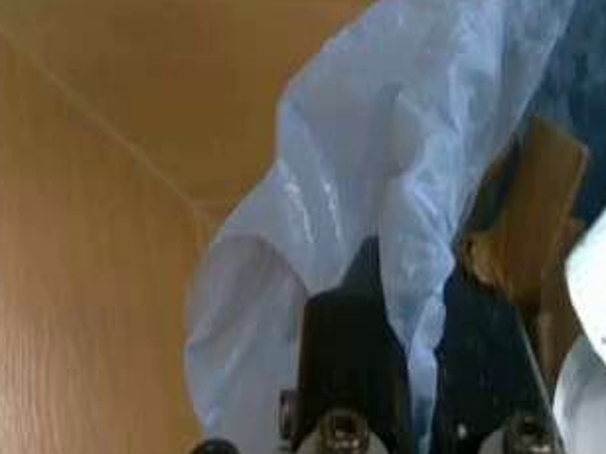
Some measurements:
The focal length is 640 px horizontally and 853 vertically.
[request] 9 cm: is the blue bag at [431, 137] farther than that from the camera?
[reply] yes
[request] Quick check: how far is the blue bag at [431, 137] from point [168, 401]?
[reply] 32.1 cm
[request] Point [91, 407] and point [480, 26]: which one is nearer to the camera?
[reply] point [480, 26]
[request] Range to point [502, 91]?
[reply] 13.6 cm
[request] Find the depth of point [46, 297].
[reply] 40.0 cm
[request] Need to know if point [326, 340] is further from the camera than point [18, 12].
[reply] no
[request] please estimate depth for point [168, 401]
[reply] 40.6 cm
